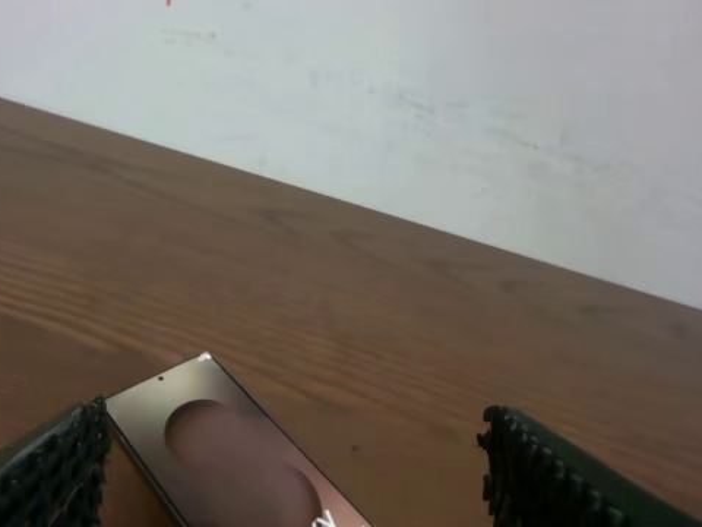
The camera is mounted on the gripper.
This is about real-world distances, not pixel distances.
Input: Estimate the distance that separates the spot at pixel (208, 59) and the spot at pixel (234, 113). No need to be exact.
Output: 7 cm
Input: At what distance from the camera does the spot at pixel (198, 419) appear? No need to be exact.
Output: 27 cm
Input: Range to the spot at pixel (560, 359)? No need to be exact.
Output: 48 cm
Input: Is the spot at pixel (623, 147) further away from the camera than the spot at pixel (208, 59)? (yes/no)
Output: yes
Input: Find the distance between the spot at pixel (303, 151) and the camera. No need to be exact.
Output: 58 cm
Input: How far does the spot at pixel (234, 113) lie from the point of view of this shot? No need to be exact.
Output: 55 cm
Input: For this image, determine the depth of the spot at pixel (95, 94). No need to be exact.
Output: 54 cm
